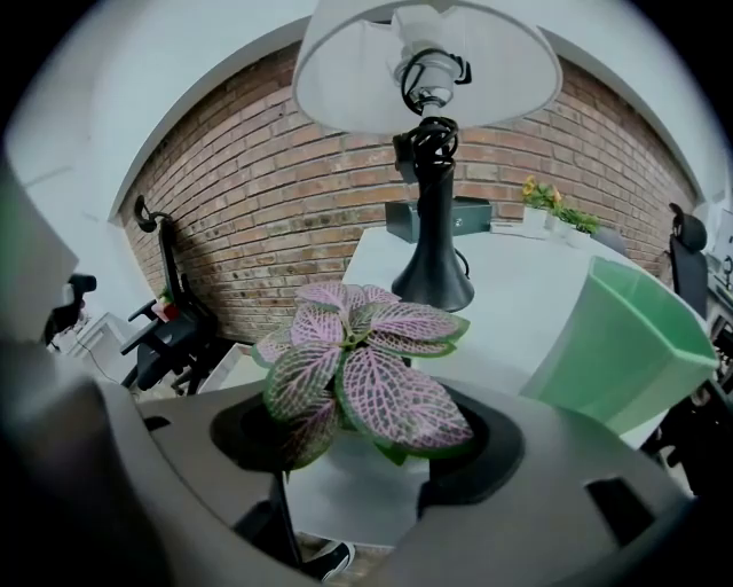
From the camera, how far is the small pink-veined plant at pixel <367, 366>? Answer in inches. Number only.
3.1

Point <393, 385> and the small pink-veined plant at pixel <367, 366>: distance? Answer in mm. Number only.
15

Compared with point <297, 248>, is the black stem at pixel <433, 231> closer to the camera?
yes

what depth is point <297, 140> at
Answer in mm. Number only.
448

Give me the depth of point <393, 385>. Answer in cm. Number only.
6.9

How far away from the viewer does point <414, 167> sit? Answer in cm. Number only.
13.5

